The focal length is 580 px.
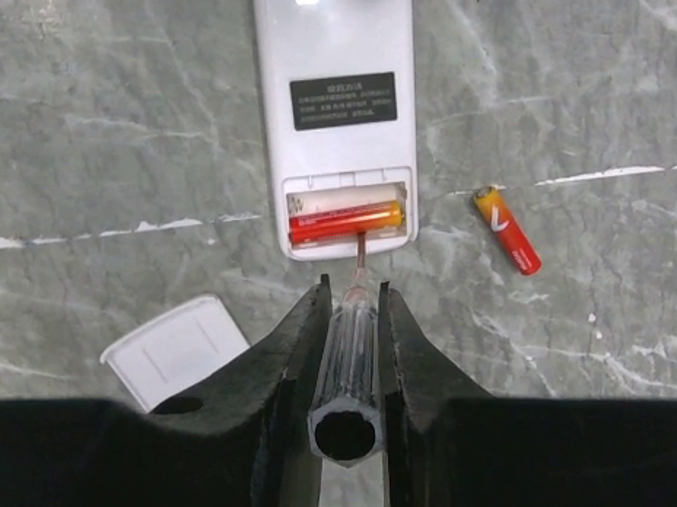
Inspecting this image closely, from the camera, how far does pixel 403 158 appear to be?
208 mm

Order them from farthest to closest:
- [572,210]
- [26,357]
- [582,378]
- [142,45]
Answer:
1. [582,378]
2. [572,210]
3. [26,357]
4. [142,45]

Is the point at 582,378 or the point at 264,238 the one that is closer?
the point at 264,238

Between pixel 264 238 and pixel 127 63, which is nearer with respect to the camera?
pixel 127 63

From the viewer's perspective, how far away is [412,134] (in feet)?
0.680

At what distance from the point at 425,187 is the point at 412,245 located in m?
0.025

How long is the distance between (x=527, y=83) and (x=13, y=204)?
199mm

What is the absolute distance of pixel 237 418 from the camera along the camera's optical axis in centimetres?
6.8

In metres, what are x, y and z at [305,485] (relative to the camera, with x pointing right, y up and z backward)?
(-0.005, -0.039, -0.099)

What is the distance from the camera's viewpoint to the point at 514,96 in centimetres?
22.7

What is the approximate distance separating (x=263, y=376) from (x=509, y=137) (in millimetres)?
178

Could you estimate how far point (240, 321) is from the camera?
23.6 cm

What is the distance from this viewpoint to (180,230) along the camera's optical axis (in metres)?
0.221

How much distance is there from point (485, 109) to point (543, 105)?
0.026m

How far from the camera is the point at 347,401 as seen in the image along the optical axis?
4.08 inches

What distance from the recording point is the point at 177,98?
20.6 centimetres

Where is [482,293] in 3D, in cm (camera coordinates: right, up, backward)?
(6.4, -1.8, -25.2)

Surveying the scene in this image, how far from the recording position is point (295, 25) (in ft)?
0.620

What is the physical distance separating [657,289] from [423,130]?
0.144 meters

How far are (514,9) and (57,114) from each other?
6.81 inches

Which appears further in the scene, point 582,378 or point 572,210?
point 582,378

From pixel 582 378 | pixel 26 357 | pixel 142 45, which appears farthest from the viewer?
pixel 582 378

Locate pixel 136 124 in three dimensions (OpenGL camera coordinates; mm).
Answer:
(-72, 46, -207)
